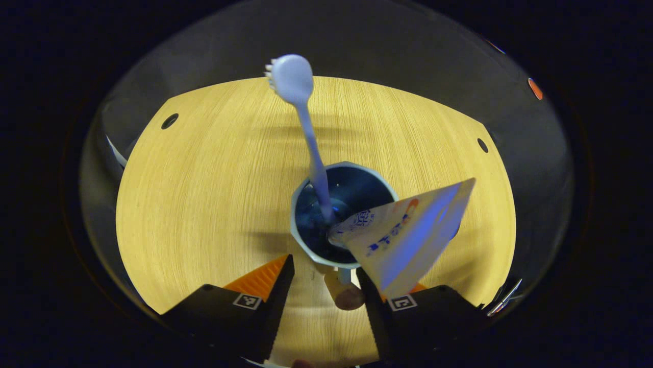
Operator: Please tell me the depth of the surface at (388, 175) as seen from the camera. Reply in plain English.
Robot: About 28.0 cm.
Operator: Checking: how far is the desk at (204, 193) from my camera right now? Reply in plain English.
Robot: It's 23.1 cm away.
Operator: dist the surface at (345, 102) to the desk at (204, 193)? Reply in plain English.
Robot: Close to 36.5 cm.
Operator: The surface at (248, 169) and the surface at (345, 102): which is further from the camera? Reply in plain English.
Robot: The surface at (345, 102) is deeper.
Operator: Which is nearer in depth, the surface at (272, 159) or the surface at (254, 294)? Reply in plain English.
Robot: The surface at (254, 294), it seems.
